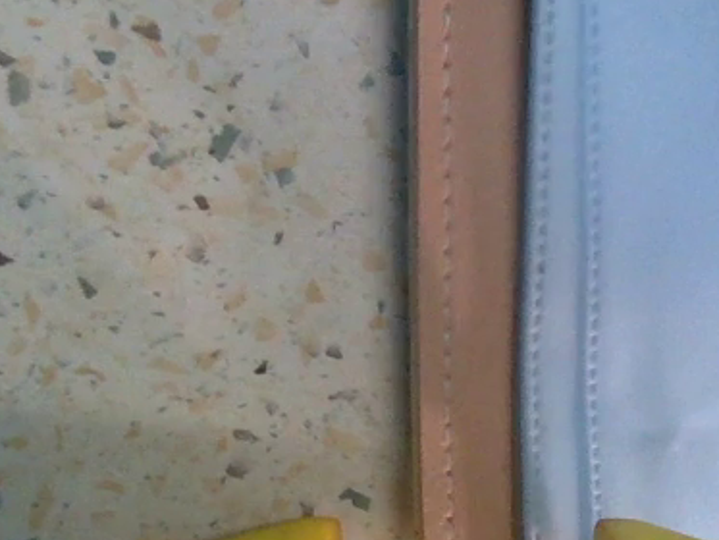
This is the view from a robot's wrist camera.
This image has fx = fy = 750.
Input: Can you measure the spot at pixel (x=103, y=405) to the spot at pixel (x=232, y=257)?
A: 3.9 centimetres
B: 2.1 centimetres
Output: B
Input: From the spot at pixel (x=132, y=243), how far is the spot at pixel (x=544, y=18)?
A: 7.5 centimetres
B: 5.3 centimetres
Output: B
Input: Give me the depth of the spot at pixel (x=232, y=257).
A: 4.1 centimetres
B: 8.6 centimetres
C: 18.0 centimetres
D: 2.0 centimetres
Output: B
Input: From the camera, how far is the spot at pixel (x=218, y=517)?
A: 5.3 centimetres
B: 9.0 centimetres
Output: B
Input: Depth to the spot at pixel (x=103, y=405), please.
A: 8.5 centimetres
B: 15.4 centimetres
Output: A
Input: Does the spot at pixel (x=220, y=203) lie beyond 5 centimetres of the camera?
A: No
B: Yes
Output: B
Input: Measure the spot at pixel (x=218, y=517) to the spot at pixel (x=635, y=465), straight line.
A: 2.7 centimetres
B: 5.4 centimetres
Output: B
